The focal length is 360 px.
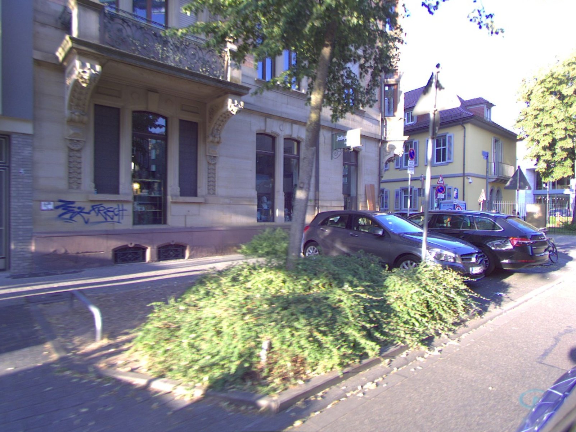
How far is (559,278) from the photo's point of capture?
325 inches

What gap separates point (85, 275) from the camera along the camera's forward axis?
7193 mm

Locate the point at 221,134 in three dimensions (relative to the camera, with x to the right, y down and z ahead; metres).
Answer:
(-1.94, -2.27, 10.28)

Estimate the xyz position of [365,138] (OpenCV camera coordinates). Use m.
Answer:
(3.27, -3.13, 15.22)

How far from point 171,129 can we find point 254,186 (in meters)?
3.12

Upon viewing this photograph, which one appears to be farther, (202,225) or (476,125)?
(476,125)

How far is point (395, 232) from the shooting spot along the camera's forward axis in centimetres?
740

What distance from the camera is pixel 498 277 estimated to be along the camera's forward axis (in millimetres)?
8288

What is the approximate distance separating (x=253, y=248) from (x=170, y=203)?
2706mm

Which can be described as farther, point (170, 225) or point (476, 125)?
point (476, 125)

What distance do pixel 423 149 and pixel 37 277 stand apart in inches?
1111

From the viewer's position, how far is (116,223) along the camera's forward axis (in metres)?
8.59

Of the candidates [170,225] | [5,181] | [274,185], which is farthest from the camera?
[274,185]

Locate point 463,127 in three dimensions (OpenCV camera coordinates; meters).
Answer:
(12.69, -6.16, 26.54)

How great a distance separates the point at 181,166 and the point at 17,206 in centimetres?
393

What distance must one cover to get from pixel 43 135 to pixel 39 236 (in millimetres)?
2094

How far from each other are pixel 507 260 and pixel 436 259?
263cm

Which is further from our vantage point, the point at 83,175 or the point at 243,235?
the point at 243,235

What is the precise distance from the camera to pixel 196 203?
33.0 ft

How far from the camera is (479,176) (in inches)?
1067

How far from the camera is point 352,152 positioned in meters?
15.5

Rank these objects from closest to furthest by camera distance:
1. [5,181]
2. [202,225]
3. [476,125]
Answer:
[5,181], [202,225], [476,125]

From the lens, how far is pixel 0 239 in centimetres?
736
